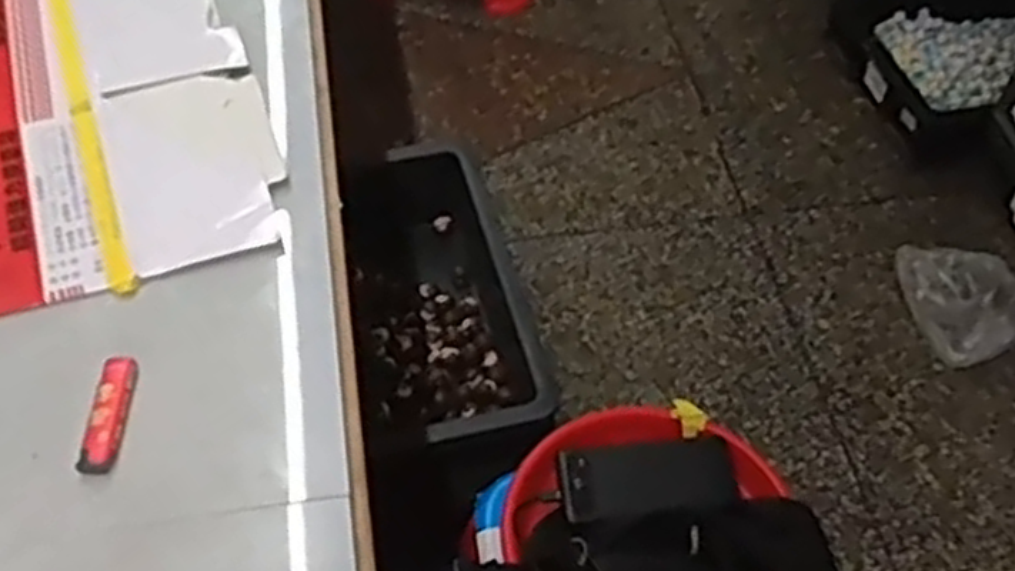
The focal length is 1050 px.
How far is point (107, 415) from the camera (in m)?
0.623
